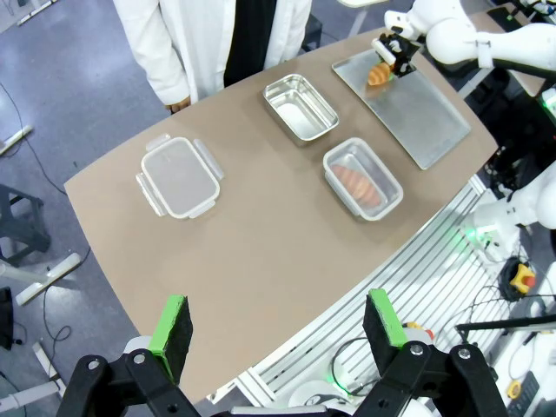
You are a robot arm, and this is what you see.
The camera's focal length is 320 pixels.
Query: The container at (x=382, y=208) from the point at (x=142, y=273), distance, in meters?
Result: Around 0.568 m, point to point.
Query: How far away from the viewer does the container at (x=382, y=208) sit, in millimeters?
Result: The container at (x=382, y=208) sits about 728 mm away.
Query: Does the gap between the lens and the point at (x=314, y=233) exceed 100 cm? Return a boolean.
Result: false
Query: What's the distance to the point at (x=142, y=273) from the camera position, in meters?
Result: About 0.626 m from the camera.
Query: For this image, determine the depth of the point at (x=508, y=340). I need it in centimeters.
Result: Around 82.3 cm.
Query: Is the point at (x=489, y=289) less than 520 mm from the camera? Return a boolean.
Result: false
